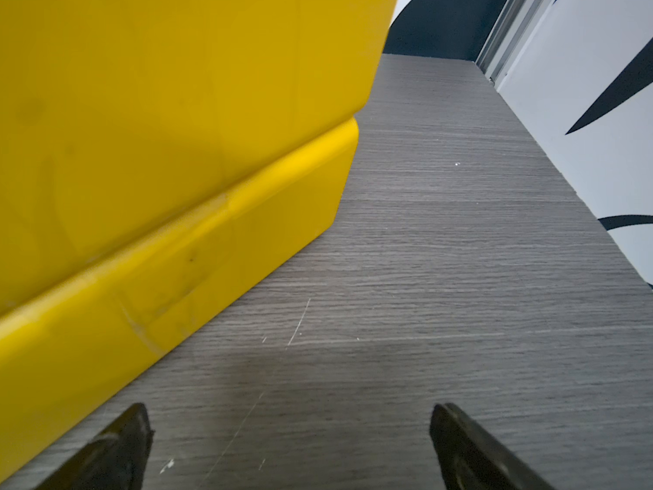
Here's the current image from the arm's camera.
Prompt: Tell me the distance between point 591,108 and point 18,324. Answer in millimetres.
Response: 487 mm

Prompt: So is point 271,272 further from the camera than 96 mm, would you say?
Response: yes

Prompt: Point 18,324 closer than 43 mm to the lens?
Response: no

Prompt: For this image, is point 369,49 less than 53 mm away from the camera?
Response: no

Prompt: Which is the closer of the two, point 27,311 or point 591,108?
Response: point 27,311

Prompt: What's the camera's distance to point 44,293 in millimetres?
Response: 70 mm

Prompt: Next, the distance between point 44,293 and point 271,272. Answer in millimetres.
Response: 107 mm

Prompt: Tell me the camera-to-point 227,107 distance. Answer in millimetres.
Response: 77 mm

